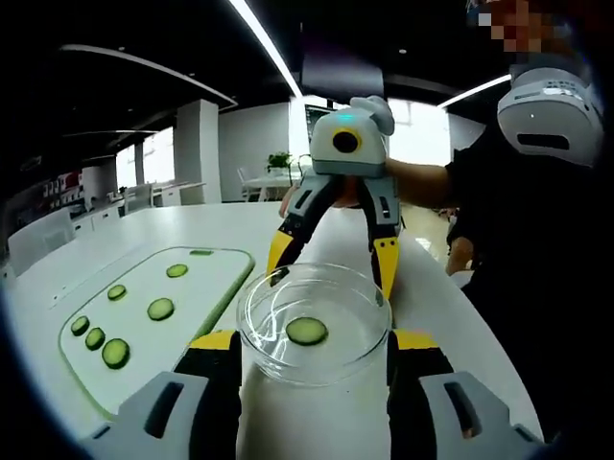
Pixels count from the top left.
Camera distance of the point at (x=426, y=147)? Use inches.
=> I'd estimate 157.6 in.
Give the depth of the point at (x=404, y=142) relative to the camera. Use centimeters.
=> About 406.4 cm.
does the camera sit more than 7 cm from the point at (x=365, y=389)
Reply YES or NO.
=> YES
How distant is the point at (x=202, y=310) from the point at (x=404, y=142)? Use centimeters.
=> About 500.1 cm.
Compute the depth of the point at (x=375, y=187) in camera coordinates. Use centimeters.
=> 19.2 cm from the camera.
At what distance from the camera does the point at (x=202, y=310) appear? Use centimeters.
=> Its depth is about 16.5 cm.
